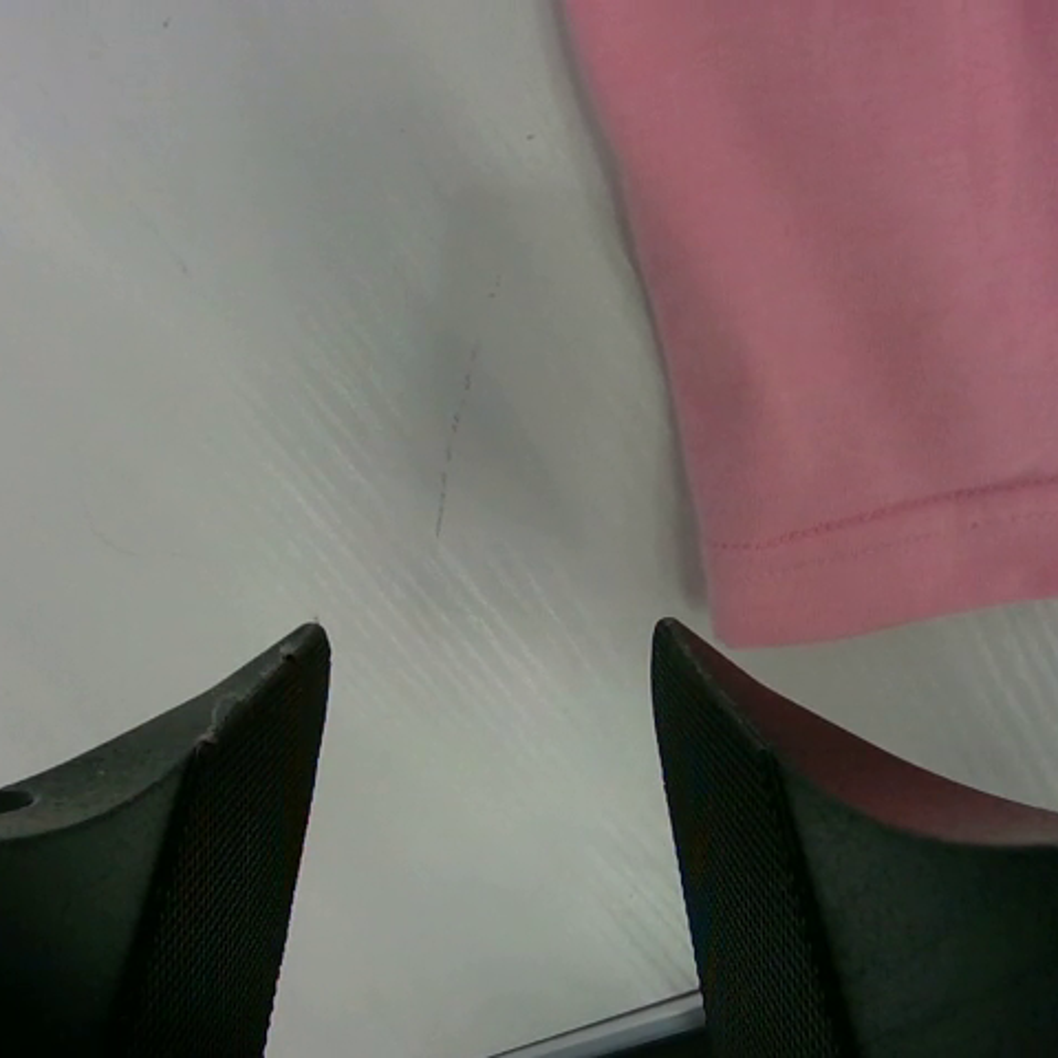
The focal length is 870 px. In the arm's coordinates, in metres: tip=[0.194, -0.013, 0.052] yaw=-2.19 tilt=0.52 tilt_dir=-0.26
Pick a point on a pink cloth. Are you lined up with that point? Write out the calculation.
Pink cloth: at (907, 214)
Where the gripper would land: (523, 538)
Error right in the image ≈ 0.067 m
Error up in the image ≈ 0.068 m
Image right, in the arm's axes = (cos(yaw), sin(yaw)) = (cos(-2.19), sin(-2.19)) = (-0.580, -0.814)
Image up, in the arm's axes = (-sin(yaw), cos(yaw)) = (0.814, -0.580)
Move = error right · image right + error up · image up = 0.067 · (-0.580, -0.814) + 0.068 · (0.814, -0.580) = (0.016, -0.094) m
New position = tip + move = (0.194, -0.013) + (0.016, -0.094) = (0.210, -0.107) m
Length of the move = √(0.016² + (-0.094)²) = 0.095 m
Lined up (within 0.02 m)? 0.095 ≥ 0.02, so no
